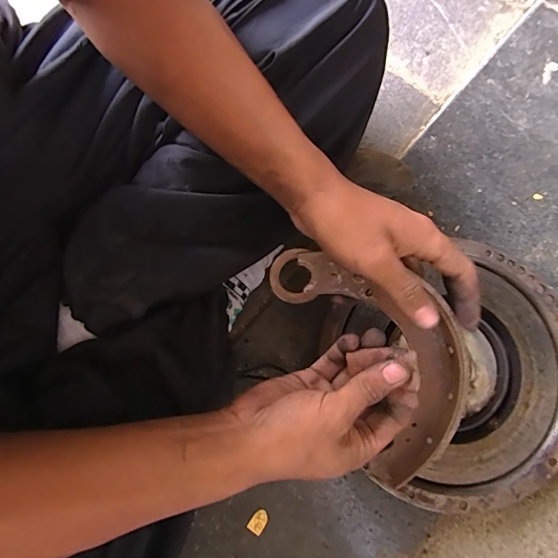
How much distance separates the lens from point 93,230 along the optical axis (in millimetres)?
367

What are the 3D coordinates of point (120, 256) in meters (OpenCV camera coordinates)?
(-0.135, -0.019, 0.355)

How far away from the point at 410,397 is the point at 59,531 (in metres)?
0.234

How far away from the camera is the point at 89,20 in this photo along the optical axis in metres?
0.313

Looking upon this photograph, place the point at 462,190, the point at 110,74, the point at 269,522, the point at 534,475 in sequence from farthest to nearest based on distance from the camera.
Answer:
the point at 462,190 > the point at 269,522 > the point at 534,475 > the point at 110,74

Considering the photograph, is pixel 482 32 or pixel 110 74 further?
pixel 482 32

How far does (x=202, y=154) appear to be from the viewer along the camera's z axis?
35.2cm

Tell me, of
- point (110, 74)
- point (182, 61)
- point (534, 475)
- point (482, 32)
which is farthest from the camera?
point (482, 32)

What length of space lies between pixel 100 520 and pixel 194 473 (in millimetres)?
59

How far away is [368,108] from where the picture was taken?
1.260 feet

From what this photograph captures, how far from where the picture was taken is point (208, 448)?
10.67 inches

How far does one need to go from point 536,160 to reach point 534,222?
85 millimetres

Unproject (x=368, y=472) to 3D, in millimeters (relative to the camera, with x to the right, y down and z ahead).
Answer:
(85, 184, 399)

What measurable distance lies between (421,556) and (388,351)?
288mm

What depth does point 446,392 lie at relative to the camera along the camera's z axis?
1.203 feet

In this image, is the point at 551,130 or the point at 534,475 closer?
the point at 534,475

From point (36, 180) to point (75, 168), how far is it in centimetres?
3.4

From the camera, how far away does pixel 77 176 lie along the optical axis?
379 mm

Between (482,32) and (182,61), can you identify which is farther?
(482,32)

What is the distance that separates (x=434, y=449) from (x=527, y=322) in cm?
17.6

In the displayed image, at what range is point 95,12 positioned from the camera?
0.987 feet

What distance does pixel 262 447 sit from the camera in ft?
0.881

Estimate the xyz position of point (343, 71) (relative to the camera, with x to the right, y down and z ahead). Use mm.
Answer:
(56, -181, 365)
